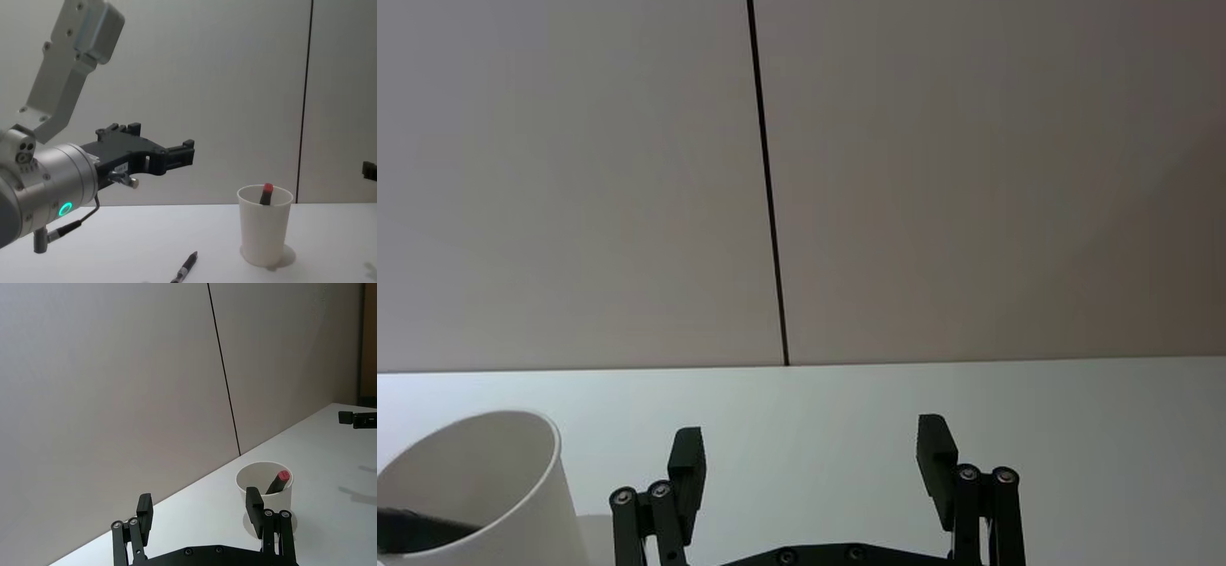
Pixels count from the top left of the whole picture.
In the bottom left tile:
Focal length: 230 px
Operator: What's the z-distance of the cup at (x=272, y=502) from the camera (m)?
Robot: ~0.326m
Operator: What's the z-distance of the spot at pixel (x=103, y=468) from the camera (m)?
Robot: ~0.464m
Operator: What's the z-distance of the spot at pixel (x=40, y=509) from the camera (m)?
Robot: ~0.420m
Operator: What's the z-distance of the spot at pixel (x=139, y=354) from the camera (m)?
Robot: ~0.450m
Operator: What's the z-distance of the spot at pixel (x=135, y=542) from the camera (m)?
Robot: ~0.145m
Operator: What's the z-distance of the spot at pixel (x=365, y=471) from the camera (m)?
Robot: ~0.473m
